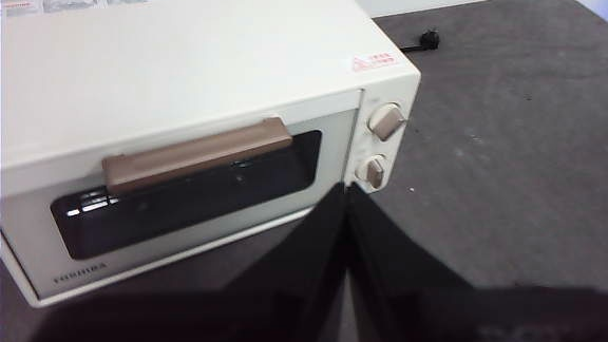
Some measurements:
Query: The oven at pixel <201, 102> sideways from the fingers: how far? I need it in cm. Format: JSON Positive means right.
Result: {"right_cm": -11.4}
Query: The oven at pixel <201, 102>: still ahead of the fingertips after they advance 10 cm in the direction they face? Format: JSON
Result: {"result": true}
